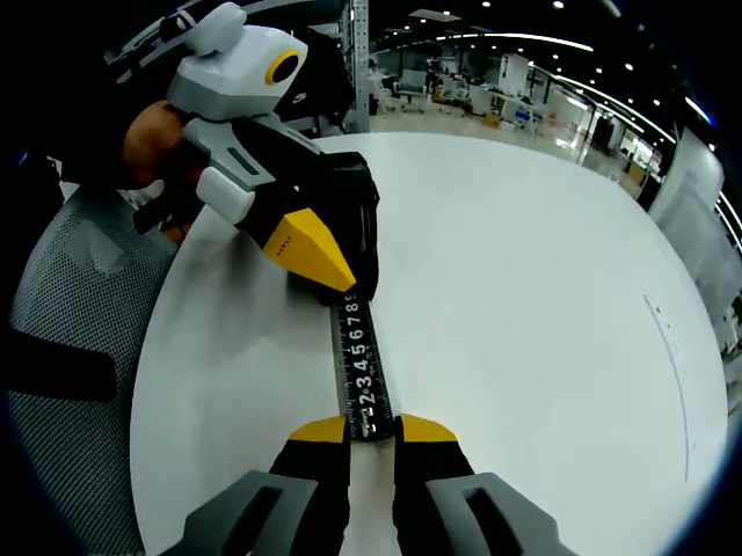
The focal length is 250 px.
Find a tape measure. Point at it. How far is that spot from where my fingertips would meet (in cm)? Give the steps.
Where the fingertips would meet: at (381, 406), depth ≈ 12.5 cm
Tape measure: at (362, 382), depth ≈ 11.6 cm
Ahead = object depth − fingertip depth = 11.6 − 12.5 = -0.9 cm
Right of the fingertips ≈ -1.0 cm
Down from the fingertips ≈ -1.8 cm
Straight-line distance = √(ahead² + right² + down²) = √((-0.9)² + (-1.0)² + (-1.8)²) = 2.2 cm
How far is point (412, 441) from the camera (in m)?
0.08
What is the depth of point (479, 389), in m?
0.13
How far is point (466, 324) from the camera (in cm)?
15.7
